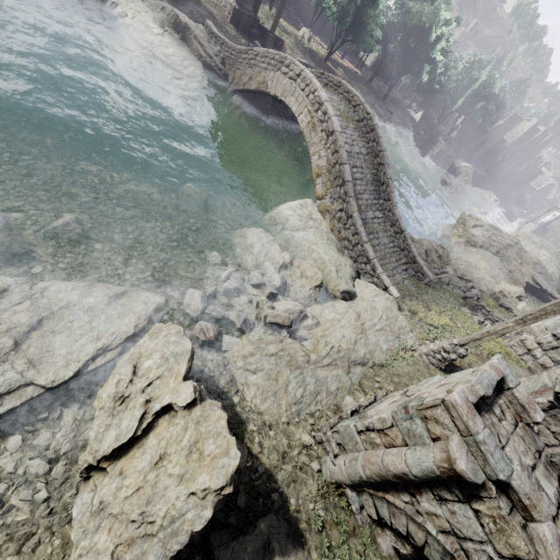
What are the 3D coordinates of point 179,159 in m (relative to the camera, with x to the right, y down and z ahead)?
(-4.65, -5.58, 12.98)

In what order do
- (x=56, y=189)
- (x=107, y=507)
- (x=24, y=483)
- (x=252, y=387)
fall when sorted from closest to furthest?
1. (x=107, y=507)
2. (x=24, y=483)
3. (x=252, y=387)
4. (x=56, y=189)

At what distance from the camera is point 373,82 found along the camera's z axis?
45.1 m

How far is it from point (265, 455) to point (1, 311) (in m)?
6.08

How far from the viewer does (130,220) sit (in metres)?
9.47

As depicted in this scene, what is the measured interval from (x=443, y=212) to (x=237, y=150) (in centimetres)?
2337

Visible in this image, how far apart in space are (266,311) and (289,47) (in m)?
29.4

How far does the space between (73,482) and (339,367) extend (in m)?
6.44

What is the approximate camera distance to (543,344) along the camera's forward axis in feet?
38.1

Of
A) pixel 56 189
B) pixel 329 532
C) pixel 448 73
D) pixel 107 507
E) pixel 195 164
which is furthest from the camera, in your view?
pixel 448 73

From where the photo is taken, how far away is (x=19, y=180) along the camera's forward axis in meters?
8.51

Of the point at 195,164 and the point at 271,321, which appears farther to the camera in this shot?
the point at 195,164

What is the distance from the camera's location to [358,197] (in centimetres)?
1361

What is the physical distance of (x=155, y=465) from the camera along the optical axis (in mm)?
3766

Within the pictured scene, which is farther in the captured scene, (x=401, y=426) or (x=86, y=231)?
(x=86, y=231)

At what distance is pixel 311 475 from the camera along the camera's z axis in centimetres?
586

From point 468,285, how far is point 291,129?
48.7 feet

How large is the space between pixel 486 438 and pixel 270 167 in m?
16.0

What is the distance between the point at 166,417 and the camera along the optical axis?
14.0 feet

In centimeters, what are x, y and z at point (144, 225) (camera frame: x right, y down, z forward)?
(-464, -188, 962)

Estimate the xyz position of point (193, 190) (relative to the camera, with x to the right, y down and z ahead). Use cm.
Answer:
(-356, -371, 1157)

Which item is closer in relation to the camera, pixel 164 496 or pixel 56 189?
pixel 164 496

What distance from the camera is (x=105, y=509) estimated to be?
11.4ft
